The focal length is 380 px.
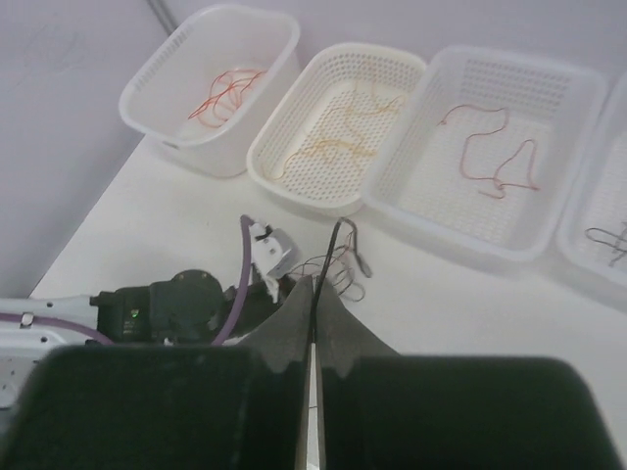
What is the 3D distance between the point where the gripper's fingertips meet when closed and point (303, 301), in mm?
39

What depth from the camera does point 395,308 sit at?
0.594 meters

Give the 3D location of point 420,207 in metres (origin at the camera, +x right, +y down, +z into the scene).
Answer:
(0.181, -0.057, 0.654)

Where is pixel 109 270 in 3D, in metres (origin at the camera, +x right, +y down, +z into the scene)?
(-0.407, 0.060, 0.752)

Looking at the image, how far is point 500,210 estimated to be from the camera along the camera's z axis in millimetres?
618

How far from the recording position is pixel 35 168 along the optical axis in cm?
76.8

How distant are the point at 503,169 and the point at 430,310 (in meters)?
0.278

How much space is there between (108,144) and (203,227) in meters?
0.365

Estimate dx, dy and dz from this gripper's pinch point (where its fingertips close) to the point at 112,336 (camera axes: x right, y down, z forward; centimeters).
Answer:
(-20.0, 7.8, 22.8)

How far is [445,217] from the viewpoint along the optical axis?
63.5cm

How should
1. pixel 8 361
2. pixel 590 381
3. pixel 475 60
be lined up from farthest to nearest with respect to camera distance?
1. pixel 475 60
2. pixel 590 381
3. pixel 8 361

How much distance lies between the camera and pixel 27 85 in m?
0.713

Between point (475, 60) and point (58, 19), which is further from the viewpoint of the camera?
point (58, 19)

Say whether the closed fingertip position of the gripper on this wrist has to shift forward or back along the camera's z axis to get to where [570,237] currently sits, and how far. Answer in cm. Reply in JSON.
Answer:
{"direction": "forward", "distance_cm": 33.4}

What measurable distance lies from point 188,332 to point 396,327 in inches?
12.87

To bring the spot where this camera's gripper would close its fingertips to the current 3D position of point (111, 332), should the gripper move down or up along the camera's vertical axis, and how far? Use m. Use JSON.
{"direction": "down", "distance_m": 0.075}

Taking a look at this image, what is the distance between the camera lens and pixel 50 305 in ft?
1.215

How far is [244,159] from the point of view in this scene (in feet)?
2.414

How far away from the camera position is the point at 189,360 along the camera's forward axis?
0.113 ft

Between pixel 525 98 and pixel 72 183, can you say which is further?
pixel 72 183

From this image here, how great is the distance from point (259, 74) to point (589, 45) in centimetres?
63.5

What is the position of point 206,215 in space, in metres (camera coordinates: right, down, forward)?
(-0.214, -0.048, 0.755)

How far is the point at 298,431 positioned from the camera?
2.53 inches

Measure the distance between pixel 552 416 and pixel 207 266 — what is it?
27.87 inches

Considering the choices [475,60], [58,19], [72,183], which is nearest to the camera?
[475,60]

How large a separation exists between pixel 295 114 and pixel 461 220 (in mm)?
379

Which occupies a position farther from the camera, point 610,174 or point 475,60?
point 475,60
